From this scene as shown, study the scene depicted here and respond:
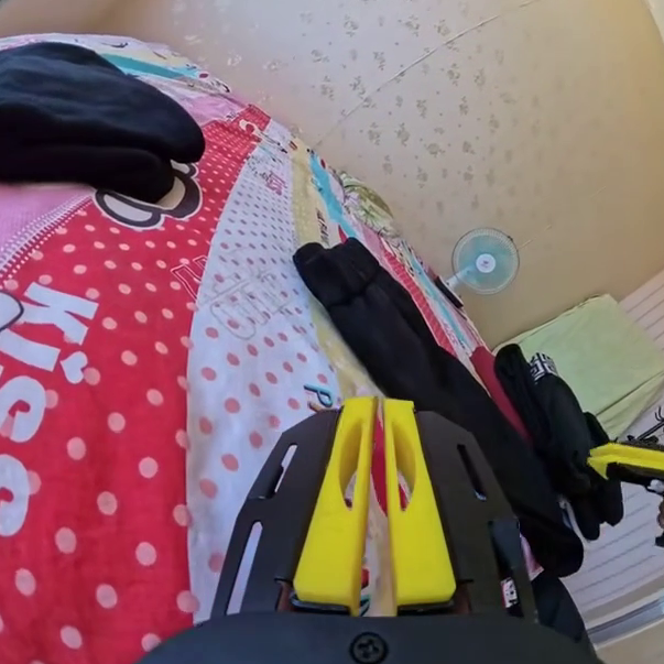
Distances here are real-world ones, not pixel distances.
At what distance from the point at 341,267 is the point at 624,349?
2610 millimetres

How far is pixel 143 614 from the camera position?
0.229 feet

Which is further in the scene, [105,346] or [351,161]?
[351,161]

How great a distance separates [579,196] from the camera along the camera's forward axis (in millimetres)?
1535

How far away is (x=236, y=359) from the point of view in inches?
7.72

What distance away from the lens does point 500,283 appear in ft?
5.075

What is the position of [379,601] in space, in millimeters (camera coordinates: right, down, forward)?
(24, 167, 144)

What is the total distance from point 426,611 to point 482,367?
815mm

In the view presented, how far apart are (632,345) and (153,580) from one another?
2877 mm

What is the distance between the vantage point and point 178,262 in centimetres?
22.8

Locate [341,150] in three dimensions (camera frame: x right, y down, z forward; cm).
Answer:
(1.9, -89.7, 143.4)

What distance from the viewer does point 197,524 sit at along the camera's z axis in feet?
0.352

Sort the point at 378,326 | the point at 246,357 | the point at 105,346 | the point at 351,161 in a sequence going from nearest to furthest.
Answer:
the point at 105,346
the point at 246,357
the point at 378,326
the point at 351,161

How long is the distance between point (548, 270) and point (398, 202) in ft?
4.082

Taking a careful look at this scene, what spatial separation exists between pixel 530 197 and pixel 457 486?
206.8 centimetres

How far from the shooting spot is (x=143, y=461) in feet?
0.357

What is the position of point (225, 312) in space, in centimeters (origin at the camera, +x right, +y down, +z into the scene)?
(-7.7, -1.6, 22.3)

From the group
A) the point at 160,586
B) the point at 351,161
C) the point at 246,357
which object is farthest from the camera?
the point at 351,161

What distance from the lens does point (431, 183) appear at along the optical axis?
1.544 meters

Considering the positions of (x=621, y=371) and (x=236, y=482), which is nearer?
(x=236, y=482)

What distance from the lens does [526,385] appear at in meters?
0.626

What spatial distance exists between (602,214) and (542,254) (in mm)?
578

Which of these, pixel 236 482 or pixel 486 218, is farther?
pixel 486 218
